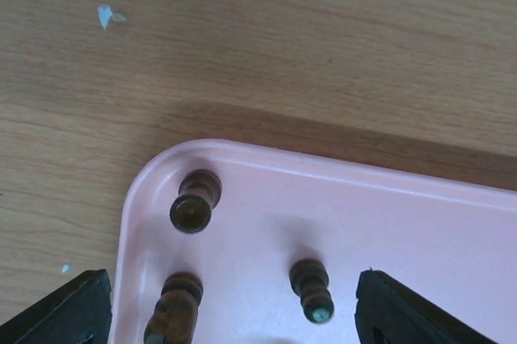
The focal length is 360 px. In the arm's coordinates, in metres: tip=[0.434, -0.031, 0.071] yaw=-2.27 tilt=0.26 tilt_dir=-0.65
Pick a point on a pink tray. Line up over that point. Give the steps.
Pink tray: at (448, 238)
Where the gripper would land: (236, 227)
Gap right in the picture ≈ 0.087 m
Gap up in the picture ≈ -0.005 m
Picture right, in the arm's axes = (cos(yaw), sin(yaw)) = (cos(-2.27), sin(-2.27)) = (-0.644, -0.765)
Picture up, in the arm's axes = (-sin(yaw), cos(yaw)) = (0.765, -0.644)
Move = gap right × picture right + gap up × picture up = 0.087 × (-0.644, -0.765) + (-0.005) × (0.765, -0.644) = (-0.060, -0.063) m
New position = tip + move = (0.434, -0.031) + (-0.060, -0.063) = (0.374, -0.094) m
Distance to move = √((-0.060)² + (-0.063)²) = 0.087 m
Lined up to begin with (within 0.02 m)? 0.087 ≥ 0.02, so no
